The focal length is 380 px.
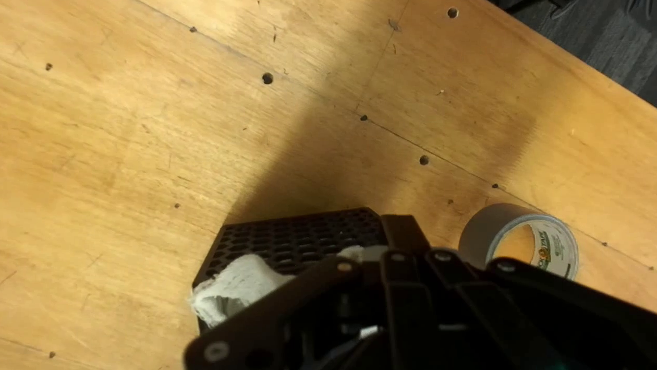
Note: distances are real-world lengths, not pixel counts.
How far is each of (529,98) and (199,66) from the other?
299mm

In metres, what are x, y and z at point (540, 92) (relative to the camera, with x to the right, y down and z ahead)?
(0.200, -0.087, 0.361)

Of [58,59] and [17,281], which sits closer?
[58,59]

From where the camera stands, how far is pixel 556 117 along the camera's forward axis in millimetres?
367

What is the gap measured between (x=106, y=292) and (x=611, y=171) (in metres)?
0.492

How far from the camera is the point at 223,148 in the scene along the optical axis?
32.7 centimetres

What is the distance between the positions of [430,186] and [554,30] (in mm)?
1303

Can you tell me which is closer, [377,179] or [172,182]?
[172,182]

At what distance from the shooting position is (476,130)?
1.173ft

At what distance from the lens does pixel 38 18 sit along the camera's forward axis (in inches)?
11.54

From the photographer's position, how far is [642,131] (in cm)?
38.3

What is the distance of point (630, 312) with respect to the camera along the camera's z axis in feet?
0.317

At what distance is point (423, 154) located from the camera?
35.4 cm

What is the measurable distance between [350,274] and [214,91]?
9.91 inches

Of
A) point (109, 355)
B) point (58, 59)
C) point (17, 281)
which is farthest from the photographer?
point (109, 355)

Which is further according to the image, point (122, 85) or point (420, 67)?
point (420, 67)

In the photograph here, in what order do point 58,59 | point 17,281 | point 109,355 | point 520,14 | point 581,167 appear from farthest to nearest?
point 520,14 > point 581,167 > point 109,355 > point 17,281 > point 58,59

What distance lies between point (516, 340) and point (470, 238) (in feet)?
0.968

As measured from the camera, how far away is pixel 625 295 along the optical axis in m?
0.413

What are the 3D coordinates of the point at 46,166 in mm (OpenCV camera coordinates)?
(-227, -15, 309)

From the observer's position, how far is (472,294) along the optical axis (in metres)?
0.096

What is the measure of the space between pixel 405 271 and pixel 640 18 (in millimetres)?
1759

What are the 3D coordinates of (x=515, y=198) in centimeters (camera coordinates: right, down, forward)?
(18.3, 1.3, 37.5)
